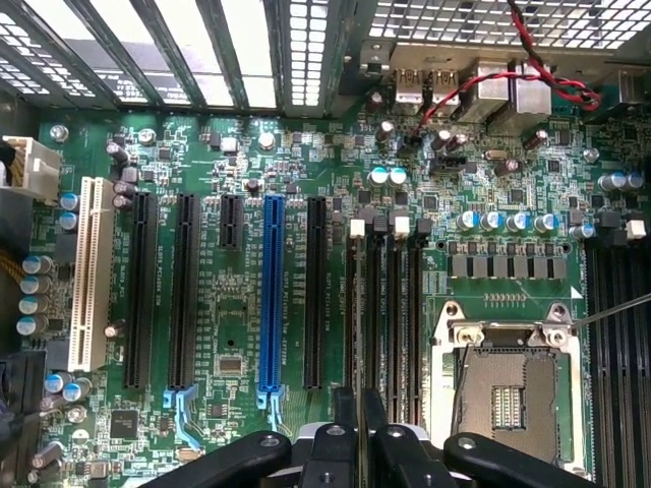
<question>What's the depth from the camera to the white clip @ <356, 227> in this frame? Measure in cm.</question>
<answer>About 18.4 centimeters</answer>
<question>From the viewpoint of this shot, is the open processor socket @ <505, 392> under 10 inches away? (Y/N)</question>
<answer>Y</answer>
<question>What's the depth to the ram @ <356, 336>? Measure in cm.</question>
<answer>About 19.3 centimeters</answer>
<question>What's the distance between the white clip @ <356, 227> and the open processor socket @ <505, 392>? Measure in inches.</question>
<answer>About 4.3 inches</answer>
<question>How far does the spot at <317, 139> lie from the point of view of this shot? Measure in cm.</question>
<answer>About 20.3 centimeters</answer>
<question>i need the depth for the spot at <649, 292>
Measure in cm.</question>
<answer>About 20.3 centimeters</answer>
